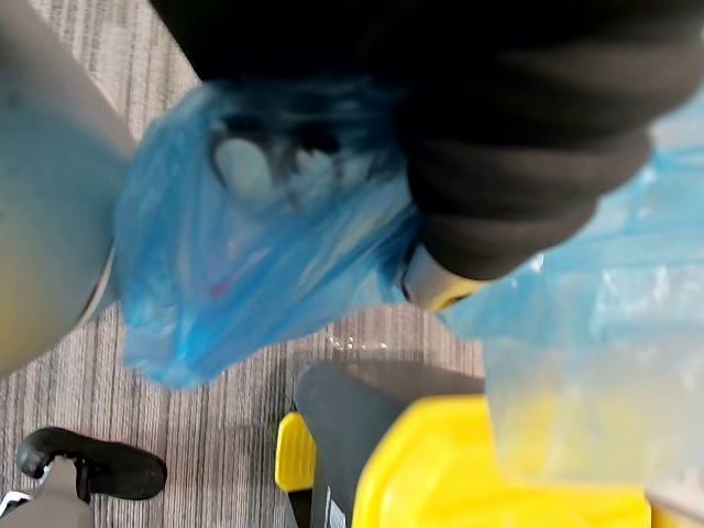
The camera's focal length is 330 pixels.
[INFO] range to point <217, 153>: 7.9 centimeters
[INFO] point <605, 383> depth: 13.4 centimeters
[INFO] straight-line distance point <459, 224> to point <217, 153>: 5.8 centimeters
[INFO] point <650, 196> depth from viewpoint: 11.7 centimeters
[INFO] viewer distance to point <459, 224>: 6.5 centimeters
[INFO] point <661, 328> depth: 12.4 centimeters
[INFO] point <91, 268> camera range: 11.8 centimeters
